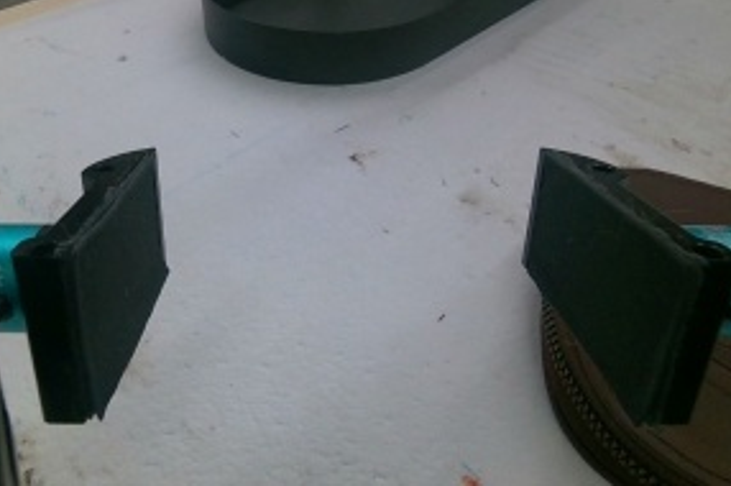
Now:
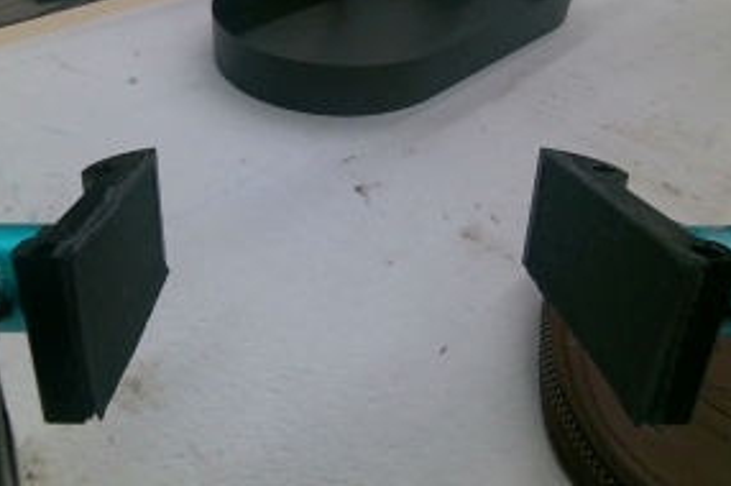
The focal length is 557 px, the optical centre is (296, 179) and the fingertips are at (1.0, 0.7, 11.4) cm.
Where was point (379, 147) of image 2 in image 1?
[375, 114]
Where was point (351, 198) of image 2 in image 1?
[346, 167]
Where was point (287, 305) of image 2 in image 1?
[280, 278]
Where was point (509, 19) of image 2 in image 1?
out of view
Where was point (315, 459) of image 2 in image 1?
[309, 432]
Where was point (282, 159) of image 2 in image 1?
[275, 131]
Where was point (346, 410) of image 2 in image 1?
[341, 382]
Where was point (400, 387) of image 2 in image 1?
[396, 357]
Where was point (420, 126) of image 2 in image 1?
[417, 91]
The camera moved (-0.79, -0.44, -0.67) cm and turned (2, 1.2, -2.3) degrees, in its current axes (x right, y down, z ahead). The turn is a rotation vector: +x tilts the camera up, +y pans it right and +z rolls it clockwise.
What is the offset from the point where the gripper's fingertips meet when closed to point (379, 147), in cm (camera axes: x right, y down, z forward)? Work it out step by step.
In image 1: (375, 114)
Lens distortion: small
With the camera's turn undone = (375, 114) rotated by (-2, -1.2, 2.3) degrees = (365, 137)
Parallax in x = 365 - 379 = -14 px
Pixels from centre = 365 - 296 = 69 px
Depth = (focal length * move right - pixels from centre * move ahead) / parallax = (557 * (-0.79) - 69 * (-0.67)) / (-14) = (-440.03 - (-46.23)) / (-14) = -393.8 / (-14) = 28.1 cm
Right of the camera = (x - centre x) * depth / focal length = (379 - 296) * 28.1 / 557 = 4.2 cm
Down from the camera = (y - centre y) * depth / focal length = (147 - 179) * 28.1 / 557 = -1.6 cm
From the fingertips = (right, down, depth) - fingertips = (4.2, -1.6, 28.1) - (1.0, 0.7, 11.4) = (3.2, -2.3, 16.7) cm
Is that point where the fingertips would close? no
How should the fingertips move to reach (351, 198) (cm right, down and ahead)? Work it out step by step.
In image 1: (346, 167)
Lens distortion: small
With the camera's turn undone = (346, 167) rotated by (-2, -1.2, 2.3) degrees = (334, 188)
Parallax in x = 334 - 351 = -17 px
Pixels from centre = 334 - 296 = 38 px
Depth = (focal length * move right - pixels from centre * move ahead) / parallax = (557 * (-0.79) - 38 * (-0.67)) / (-17) = (-440.03 - (-25.46)) / (-17) = -414.57 / (-17) = 24.4 cm
Right of the camera = (x - centre x) * depth / focal length = (351 - 296) * 24.4 / 557 = 2.4 cm
Down from the camera = (y - centre y) * depth / focal length = (198 - 179) * 24.4 / 557 = 0.8 cm
From the fingertips = (right, down, depth) - fingertips = (2.4, 0.8, 24.4) - (1.0, 0.7, 11.4) = (1.4, 0.1, 13.0) cm
Is that point where the fingertips would close? no
